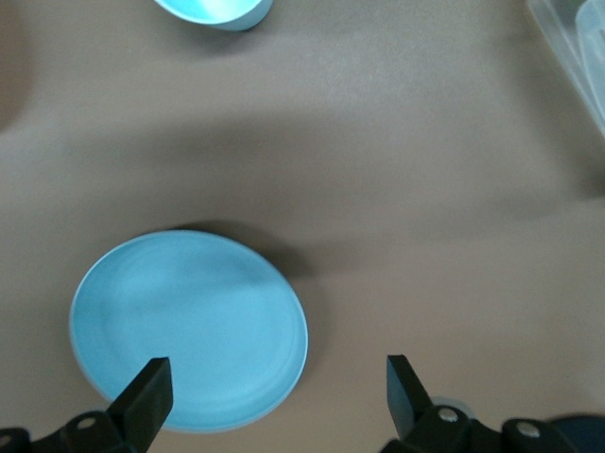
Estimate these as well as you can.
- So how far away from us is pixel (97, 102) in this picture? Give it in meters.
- Roughly 0.267 meters.
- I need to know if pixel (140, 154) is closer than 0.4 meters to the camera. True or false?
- true
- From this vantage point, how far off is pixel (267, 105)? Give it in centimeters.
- The camera is 26.9 centimeters from pixel (267, 105).
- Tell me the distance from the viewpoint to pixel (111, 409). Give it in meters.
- Estimated at 0.114 meters.
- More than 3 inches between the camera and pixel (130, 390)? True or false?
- true
